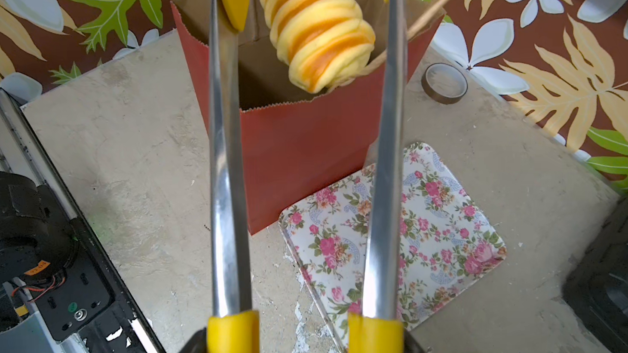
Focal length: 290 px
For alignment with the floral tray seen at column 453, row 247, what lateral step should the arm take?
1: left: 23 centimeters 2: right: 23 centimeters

2

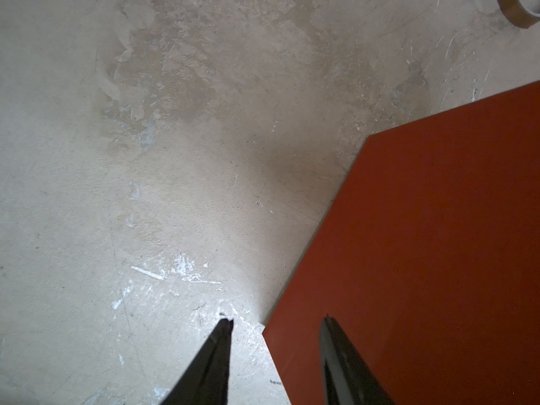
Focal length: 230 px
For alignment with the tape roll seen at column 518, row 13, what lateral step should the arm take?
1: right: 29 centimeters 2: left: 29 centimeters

1

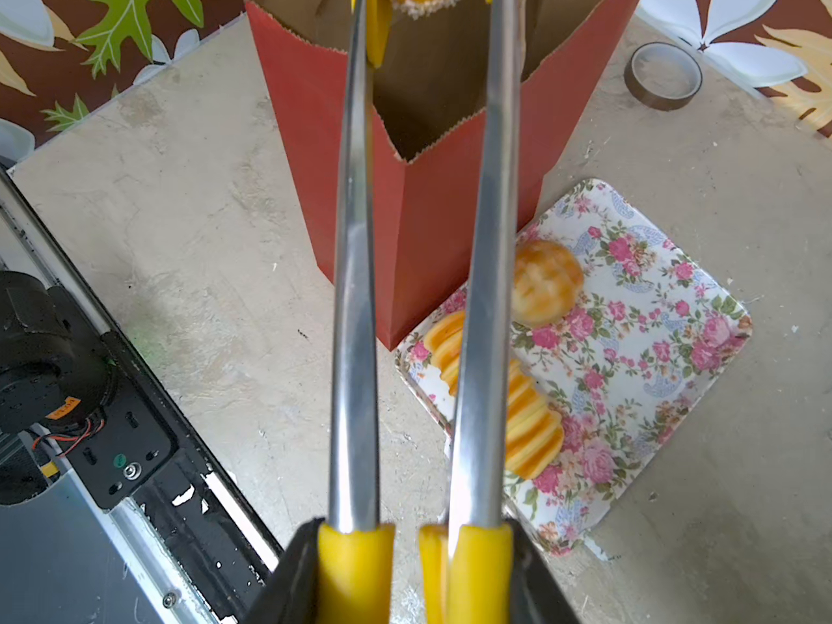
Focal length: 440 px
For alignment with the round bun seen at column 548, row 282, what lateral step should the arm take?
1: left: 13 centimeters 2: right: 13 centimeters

2

